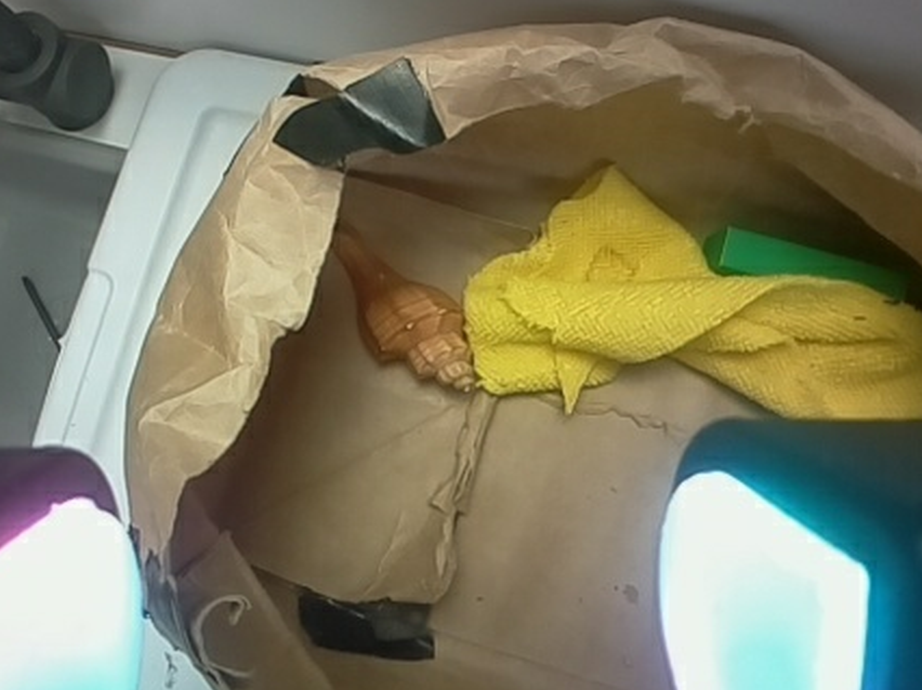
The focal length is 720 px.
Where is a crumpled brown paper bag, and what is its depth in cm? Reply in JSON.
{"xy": [243, 362], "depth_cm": 16.5}
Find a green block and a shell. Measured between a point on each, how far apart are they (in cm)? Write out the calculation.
Green block: at (801, 260), depth ≈ 22.9 cm
Shell: at (403, 316), depth ≈ 25.2 cm
Difference in the image plane ≈ 13.2 cm
Depth difference = 25.2 − 22.9 = 2.3 cm
Straight-line distance = √(difference in the image plane² + depth difference²) = √(13.2² + 2.3²) = 13.4 cm
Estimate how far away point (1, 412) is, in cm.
37.5
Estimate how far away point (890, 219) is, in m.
0.19
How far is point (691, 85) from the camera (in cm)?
18.5
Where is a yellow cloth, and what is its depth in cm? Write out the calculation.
Location: (687, 316)
Edge pixels: (466, 285), (890, 299)
Apparent size = √((890 − 466)² + (299 − 285)²) = 424 px
Physical size ≈ 13.7 cm
Distance = focal length × physical size ÷ apparent size = 720 × 13.7 ÷ 424 = 23.3 cm
